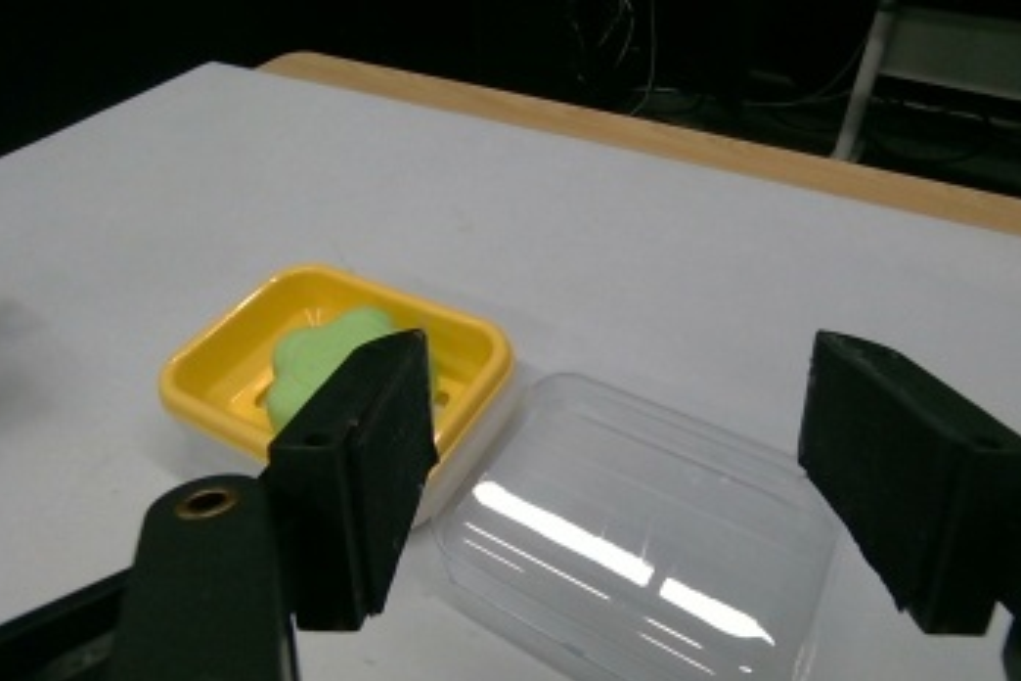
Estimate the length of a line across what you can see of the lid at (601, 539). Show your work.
Physical size ≈ 13.0 cm
Opposite edges: (471, 490), (814, 621)
Size in pixels = √((814 - 471)² + (621 - 490)²) = 367 px
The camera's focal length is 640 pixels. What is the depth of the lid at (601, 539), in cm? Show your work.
Distance = focal length · physical size / size in pixels = 640 · 13.0 / 367 = 22.7 cm
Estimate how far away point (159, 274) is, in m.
0.360
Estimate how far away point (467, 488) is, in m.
0.251
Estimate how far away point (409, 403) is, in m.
0.088
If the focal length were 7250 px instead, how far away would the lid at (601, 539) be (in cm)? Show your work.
Distance = focal length · physical size / size in pixels = 7250 · 13.0 / 367 = 256.8 cm
